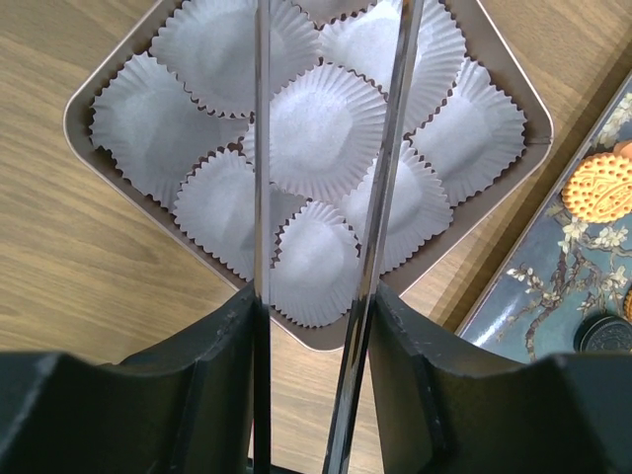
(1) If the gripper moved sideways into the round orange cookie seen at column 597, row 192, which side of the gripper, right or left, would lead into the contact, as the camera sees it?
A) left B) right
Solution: B)
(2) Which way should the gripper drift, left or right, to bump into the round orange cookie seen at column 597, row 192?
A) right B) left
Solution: A)
